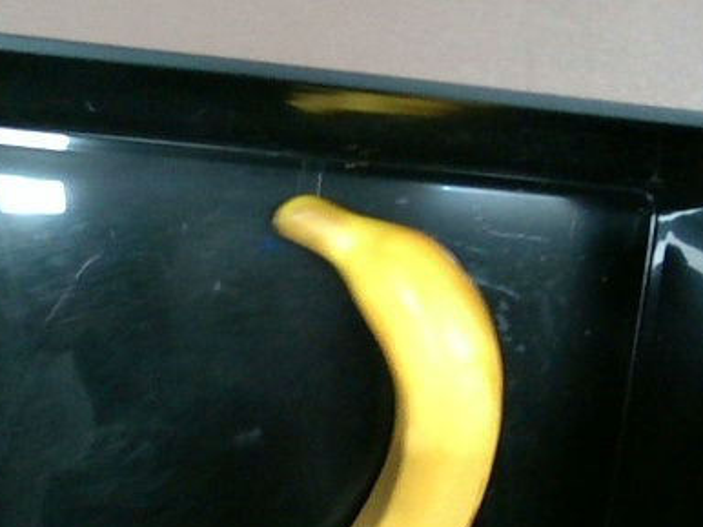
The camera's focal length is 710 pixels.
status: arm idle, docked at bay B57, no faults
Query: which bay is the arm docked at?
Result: It's docked at bay B57.
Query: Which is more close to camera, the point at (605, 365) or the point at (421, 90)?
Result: The point at (421, 90).
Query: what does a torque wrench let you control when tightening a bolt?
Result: How much torque is applied
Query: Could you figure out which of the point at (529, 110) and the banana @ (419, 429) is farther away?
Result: The banana @ (419, 429).
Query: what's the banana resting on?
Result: A shiny black tray
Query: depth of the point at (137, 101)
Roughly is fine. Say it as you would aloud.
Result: One hundred ninety-nine millimetres.
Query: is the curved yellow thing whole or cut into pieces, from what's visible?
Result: The part in view looks whole and uncut, though its lower end is out of frame.
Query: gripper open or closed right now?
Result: Can't tell, gripper isn't in view
